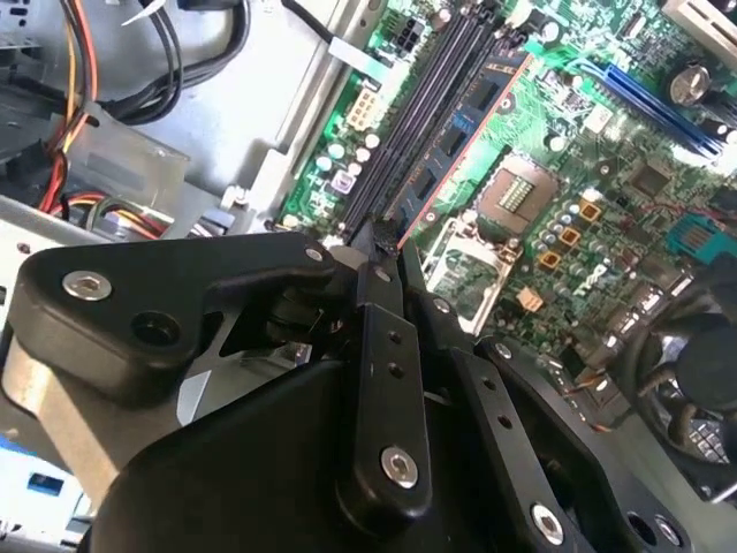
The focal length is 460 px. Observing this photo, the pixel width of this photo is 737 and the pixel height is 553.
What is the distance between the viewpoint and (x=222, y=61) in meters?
0.239

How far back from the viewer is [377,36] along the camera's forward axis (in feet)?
0.752

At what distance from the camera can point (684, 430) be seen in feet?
0.727

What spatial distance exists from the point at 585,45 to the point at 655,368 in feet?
0.583

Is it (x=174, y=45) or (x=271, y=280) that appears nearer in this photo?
(x=271, y=280)

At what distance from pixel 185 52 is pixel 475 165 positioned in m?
0.170

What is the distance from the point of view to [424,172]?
16.4cm

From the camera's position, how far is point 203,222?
265 mm

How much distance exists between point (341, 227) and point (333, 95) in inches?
2.92

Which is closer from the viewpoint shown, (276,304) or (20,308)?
(20,308)

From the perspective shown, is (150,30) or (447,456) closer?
(447,456)

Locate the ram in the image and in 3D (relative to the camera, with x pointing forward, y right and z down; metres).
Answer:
(461,134), at (0.152, 0.031, -0.047)

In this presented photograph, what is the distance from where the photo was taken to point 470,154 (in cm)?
26.1

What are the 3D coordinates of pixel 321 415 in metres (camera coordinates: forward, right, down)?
(0.076, -0.008, 0.023)

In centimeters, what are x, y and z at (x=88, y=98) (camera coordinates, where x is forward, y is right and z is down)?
(19.8, -12.3, -7.8)

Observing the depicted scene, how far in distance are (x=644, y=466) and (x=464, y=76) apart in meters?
0.236

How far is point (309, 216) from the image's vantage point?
0.274m

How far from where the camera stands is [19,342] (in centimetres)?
6.8
